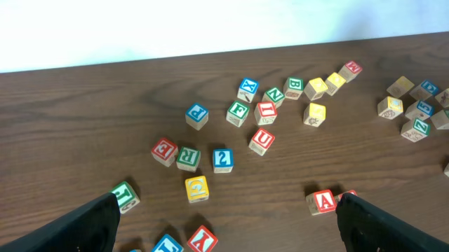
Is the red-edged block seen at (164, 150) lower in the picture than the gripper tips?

No.

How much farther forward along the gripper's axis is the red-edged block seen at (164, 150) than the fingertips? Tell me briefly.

Estimated 22.7 centimeters.

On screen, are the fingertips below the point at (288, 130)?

Yes.

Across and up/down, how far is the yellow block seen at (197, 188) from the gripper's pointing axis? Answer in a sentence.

To center the yellow block seen at (197, 188) on the tool axis, the gripper moves 4.1 centimeters left and 15.4 centimeters down.

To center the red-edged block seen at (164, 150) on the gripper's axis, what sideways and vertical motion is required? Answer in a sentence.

To line the gripper up with the red-edged block seen at (164, 150) in its own frame, it should move 9.5 centimeters left and 11.7 centimeters down.

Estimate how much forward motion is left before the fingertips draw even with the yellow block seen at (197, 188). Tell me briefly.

18.4 centimeters in the pointing direction.

